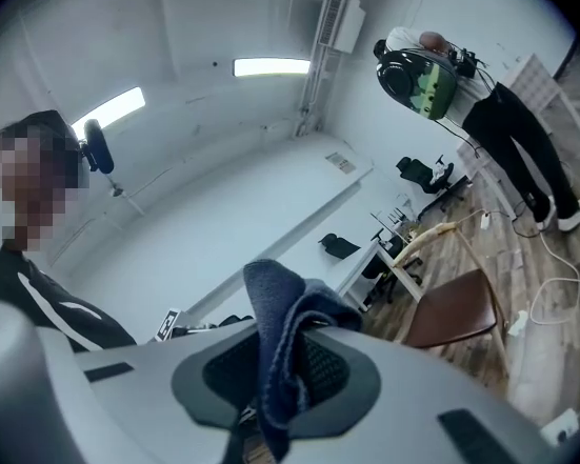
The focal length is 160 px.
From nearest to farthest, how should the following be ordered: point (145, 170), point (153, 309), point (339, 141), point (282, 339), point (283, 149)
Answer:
point (282, 339), point (153, 309), point (145, 170), point (283, 149), point (339, 141)

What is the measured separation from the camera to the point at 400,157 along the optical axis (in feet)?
8.587

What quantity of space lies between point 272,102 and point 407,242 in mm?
3038

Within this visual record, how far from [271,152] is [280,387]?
3.099m

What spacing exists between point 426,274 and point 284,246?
5.522ft

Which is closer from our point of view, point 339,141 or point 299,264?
point 299,264

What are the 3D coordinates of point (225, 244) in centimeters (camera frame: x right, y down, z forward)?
(-77.0, 14.6, 181.9)

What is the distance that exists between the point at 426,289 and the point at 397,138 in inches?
106.36

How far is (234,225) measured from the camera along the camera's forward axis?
1.951 metres

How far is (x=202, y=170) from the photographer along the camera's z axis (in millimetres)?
2211

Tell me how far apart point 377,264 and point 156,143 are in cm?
297.4

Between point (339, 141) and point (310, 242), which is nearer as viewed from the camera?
point (310, 242)

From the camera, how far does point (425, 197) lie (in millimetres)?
2618

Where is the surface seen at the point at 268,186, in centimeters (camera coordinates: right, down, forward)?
(-31.1, -68.0, 233.6)

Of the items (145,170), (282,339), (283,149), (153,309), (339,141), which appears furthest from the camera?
(339,141)

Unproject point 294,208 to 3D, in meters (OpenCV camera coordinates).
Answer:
(0.059, -0.326, 2.232)

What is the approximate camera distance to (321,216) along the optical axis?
93.16 inches

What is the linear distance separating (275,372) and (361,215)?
2.786 meters

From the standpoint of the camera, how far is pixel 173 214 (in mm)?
1865

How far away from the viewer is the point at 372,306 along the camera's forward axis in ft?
5.863

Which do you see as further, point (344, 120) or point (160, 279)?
point (344, 120)

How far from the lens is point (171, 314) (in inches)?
8.35

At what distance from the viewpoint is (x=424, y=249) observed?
1.755 metres
